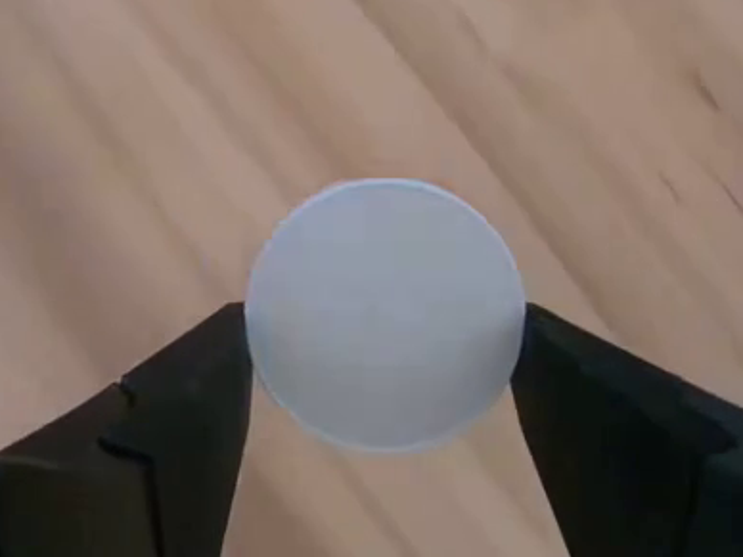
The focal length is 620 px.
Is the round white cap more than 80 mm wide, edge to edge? no
